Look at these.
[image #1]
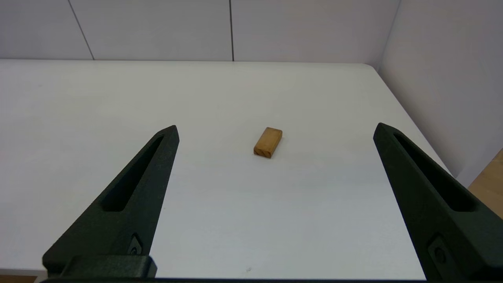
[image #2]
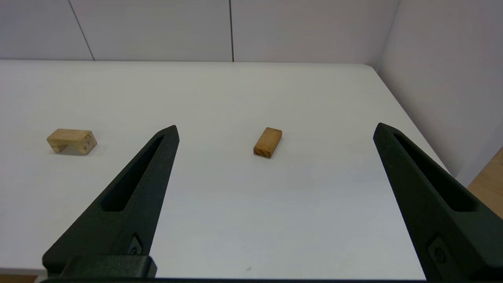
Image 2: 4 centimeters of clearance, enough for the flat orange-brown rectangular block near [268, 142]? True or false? true
